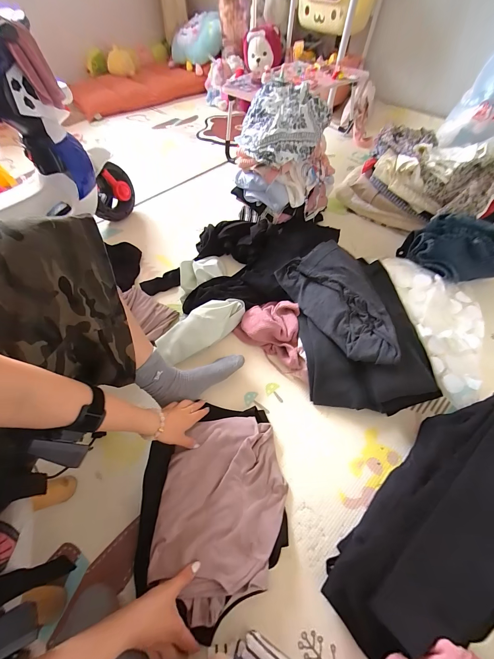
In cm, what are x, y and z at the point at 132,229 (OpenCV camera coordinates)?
(-45.7, -40.0, 106.6)

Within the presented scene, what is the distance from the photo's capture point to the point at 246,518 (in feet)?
1.596

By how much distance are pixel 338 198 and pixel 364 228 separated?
0.512ft

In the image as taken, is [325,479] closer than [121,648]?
No

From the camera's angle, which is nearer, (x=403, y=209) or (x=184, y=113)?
(x=403, y=209)

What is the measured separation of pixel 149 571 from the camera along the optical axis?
0.422 metres

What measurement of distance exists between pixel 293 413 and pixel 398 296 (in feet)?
1.345

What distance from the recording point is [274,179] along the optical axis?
2.586ft

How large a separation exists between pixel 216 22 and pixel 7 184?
1.547 m

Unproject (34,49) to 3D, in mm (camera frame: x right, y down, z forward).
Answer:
(-520, -684, 654)

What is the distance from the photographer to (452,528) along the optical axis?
0.428m

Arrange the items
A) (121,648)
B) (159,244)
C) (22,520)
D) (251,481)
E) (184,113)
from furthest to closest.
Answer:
(184,113) > (159,244) > (251,481) > (22,520) > (121,648)

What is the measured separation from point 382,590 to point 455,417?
1.070 feet

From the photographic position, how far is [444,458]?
0.476 m

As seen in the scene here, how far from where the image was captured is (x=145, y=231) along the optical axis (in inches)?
42.94

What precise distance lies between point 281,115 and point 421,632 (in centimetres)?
104.0

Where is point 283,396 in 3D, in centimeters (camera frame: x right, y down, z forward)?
(8.7, 15.9, 64.1)

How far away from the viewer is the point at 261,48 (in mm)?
1329

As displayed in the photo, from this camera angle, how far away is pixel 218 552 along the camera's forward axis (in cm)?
44.5

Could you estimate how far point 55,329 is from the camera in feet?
1.298

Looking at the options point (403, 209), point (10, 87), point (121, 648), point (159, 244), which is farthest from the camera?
point (159, 244)

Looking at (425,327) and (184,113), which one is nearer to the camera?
(425,327)

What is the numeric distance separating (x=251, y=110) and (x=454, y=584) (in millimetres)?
1099
